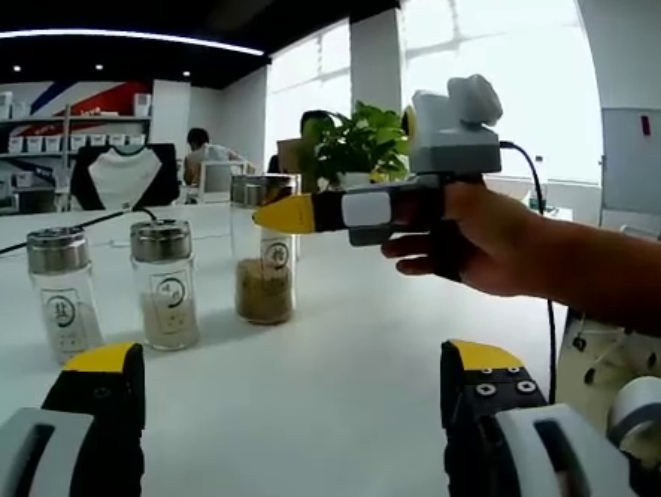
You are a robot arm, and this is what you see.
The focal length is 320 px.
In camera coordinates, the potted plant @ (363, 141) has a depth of 0.90 metres.
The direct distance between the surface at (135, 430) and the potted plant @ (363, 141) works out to 0.93 metres.
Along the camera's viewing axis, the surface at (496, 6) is 1.71 metres out.
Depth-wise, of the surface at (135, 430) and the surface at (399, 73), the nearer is the surface at (135, 430).
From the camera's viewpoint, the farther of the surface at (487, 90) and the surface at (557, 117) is the surface at (557, 117).
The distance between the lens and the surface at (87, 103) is 3.48 metres.
